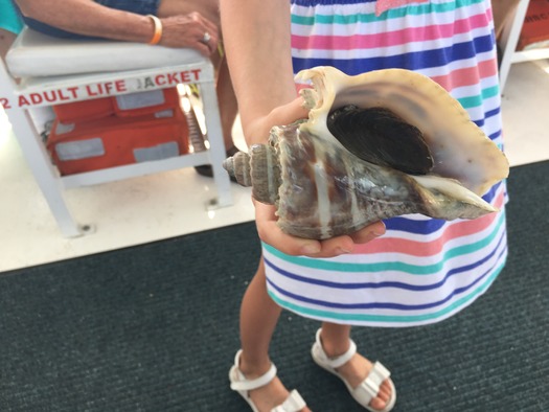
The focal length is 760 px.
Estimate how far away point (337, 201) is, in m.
0.52
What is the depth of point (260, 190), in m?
0.53
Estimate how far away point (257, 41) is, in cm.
59.1
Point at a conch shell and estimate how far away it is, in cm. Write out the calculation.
Position in the image: (372, 155)
Edges: (226, 167), (496, 146)
Apparent size = √((496 − 226)² + (167 − 146)²) = 271 px
True size ≈ 18.5 cm
Distance from the camera = focal length × true size ÷ apparent size = 760 × 18.5 ÷ 271 = 51.9 cm
